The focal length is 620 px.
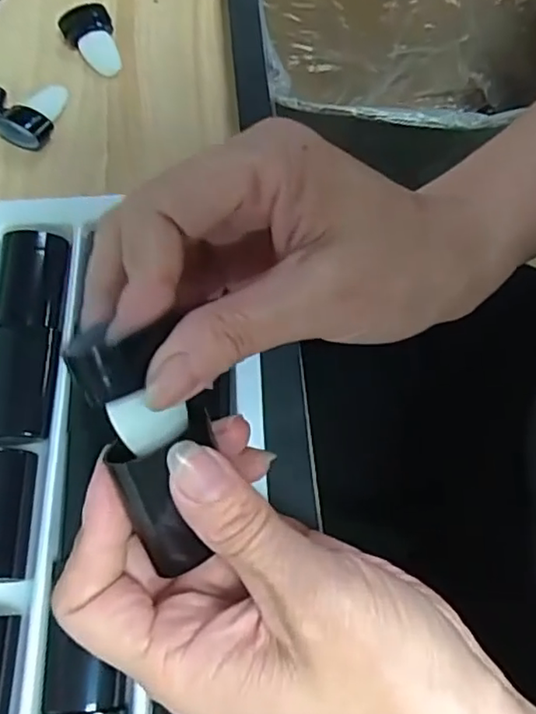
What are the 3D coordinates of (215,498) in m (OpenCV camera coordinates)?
(-0.015, 0.041, 0.184)

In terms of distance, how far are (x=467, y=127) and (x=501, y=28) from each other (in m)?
0.451

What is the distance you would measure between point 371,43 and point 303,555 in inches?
31.27

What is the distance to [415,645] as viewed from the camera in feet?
0.570

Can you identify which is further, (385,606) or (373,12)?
(373,12)

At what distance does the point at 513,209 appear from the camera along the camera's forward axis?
0.220 m

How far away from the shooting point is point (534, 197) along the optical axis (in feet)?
0.729

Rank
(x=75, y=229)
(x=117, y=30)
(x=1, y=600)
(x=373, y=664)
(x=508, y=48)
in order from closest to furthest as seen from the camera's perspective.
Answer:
(x=373, y=664)
(x=1, y=600)
(x=75, y=229)
(x=117, y=30)
(x=508, y=48)

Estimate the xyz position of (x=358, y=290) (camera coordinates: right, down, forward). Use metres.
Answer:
(0.027, -0.020, 0.183)

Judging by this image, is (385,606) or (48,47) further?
(48,47)

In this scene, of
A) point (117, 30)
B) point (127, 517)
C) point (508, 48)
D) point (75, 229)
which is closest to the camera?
point (127, 517)

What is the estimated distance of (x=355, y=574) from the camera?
7.00 inches

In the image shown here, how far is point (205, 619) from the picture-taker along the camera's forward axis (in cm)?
18.8

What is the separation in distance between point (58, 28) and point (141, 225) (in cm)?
33.4

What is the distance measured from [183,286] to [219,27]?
11.69 inches

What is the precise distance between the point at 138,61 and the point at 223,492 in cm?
34.7

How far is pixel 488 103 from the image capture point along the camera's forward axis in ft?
3.262

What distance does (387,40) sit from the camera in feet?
2.600

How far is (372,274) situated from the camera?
18.5 centimetres

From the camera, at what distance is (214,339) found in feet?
0.589

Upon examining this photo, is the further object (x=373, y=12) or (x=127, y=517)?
(x=373, y=12)

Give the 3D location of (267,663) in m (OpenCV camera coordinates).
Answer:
(0.000, 0.083, 0.174)

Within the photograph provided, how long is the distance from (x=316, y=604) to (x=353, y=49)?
81.1 cm
